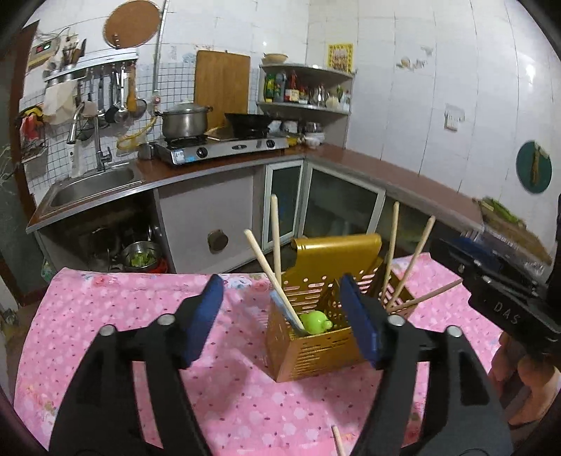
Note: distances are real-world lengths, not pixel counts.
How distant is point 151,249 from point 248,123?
0.891m

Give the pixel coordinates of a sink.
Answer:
(91, 185)

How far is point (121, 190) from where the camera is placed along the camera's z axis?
0.651 metres

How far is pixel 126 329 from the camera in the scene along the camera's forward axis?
0.239 metres

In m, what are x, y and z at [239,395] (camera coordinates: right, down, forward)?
(-0.049, 0.208, 0.198)

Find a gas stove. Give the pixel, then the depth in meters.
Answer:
[224,147], 0.979 meters

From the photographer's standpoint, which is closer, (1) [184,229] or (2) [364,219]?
(1) [184,229]

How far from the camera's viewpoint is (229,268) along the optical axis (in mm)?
1302

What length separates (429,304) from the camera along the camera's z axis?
34.0 cm

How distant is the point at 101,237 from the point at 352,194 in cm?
143.8

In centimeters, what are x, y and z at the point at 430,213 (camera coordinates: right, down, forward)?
(70.6, -4.6, 84.0)

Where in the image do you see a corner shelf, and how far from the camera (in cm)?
(305, 87), 147.6 cm

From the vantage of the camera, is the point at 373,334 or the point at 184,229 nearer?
the point at 373,334

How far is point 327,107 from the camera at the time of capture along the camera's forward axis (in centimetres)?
144.4

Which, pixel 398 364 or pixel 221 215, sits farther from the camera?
pixel 221 215

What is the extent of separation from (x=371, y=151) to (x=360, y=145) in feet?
0.356

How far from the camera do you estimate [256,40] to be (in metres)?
1.216

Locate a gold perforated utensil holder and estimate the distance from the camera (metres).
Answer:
(315, 347), 0.174 metres

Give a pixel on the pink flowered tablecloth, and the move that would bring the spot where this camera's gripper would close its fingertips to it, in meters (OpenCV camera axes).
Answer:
(140, 315), offset (-0.221, 0.111, 0.138)

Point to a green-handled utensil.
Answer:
(313, 322)

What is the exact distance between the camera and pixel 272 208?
7.96 inches

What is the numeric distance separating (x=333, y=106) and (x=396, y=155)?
0.608 m

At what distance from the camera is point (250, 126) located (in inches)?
45.95
